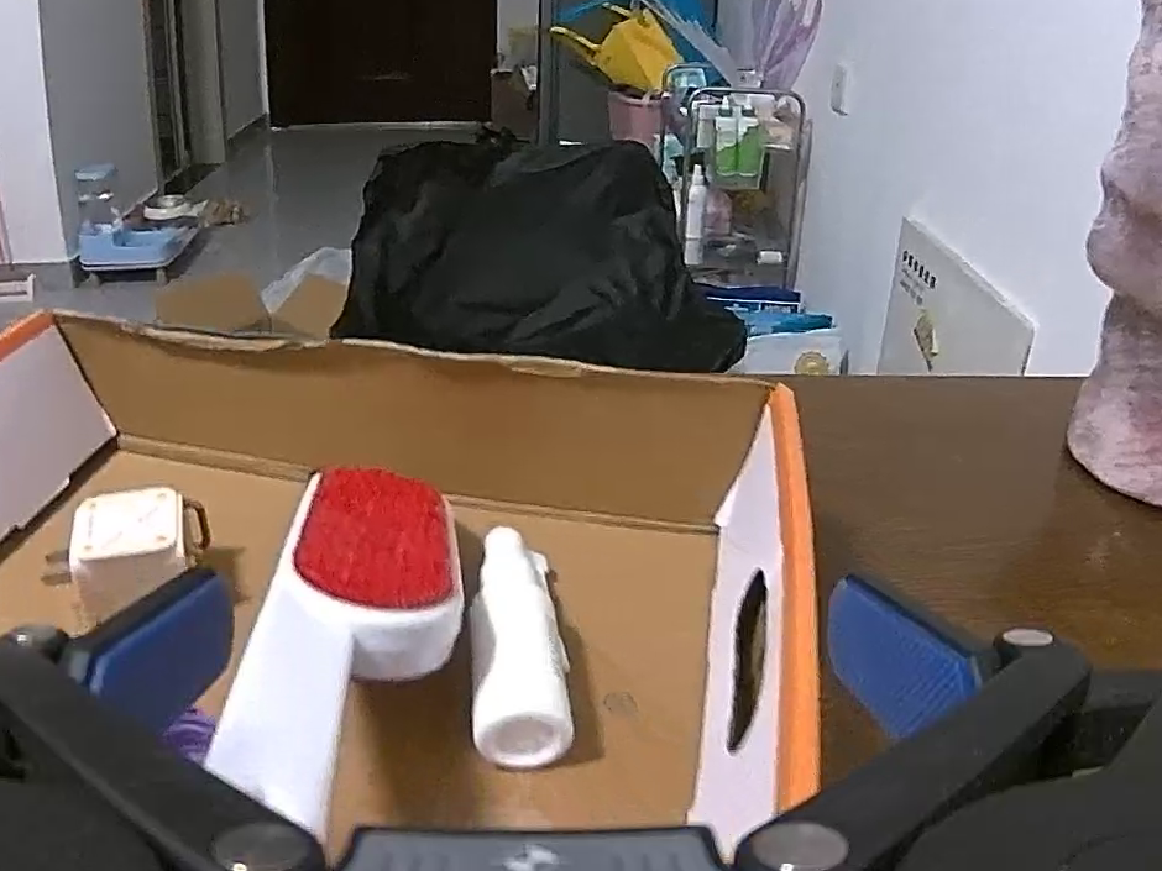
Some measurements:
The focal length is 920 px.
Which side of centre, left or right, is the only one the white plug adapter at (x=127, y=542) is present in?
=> left
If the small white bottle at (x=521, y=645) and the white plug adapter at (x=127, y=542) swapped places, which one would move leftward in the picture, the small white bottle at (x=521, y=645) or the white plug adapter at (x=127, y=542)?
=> the small white bottle
